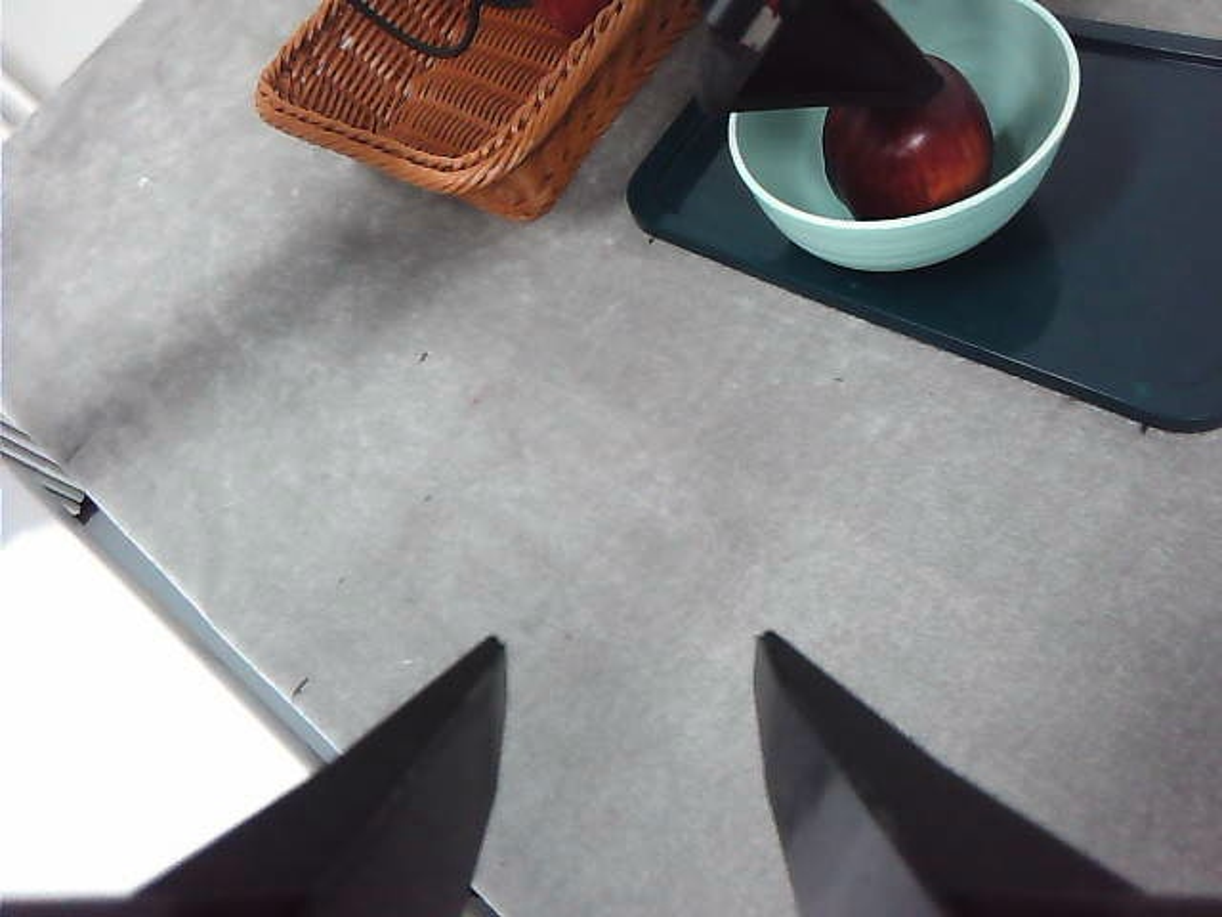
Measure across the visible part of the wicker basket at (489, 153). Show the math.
True size ≈ 18.7 cm
Opposite edges: (258, 109), (619, 109)
Size in pixels = 619 - 258 = 361 px
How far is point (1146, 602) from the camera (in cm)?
26.5
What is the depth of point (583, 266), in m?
0.407
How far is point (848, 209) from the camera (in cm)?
35.4
